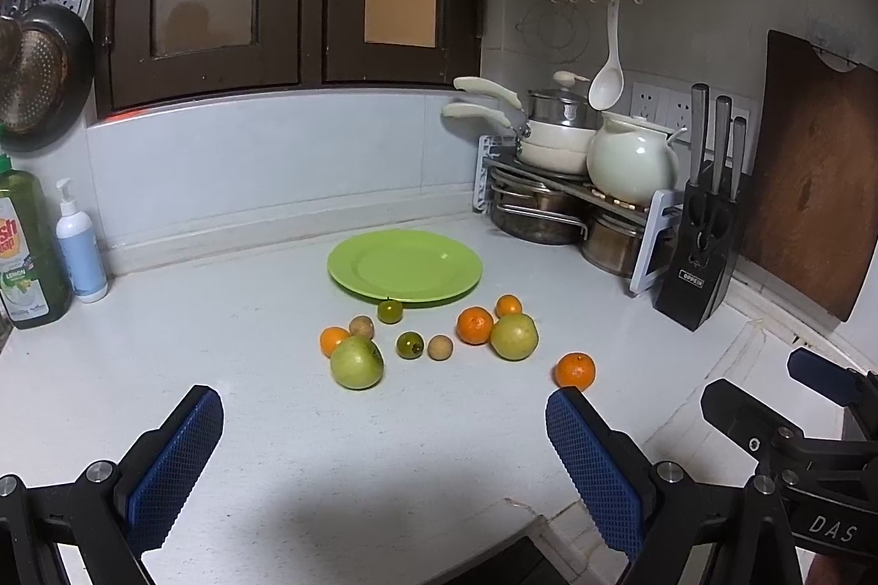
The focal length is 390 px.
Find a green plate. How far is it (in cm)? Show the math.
Position in the image: (405, 265)
Edges: (327, 266), (481, 266)
Span in pixels = 481 - 327 = 154 px
Actual span ≈ 22.1 cm
Depth = focal length · actual span / span in pixels = 390 · 22.1 / 154 = 56.0 cm
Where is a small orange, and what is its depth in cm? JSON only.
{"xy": [575, 369], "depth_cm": 34.6}
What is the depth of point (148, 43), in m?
0.480
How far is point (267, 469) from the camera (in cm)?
27.9
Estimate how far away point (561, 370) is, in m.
0.358
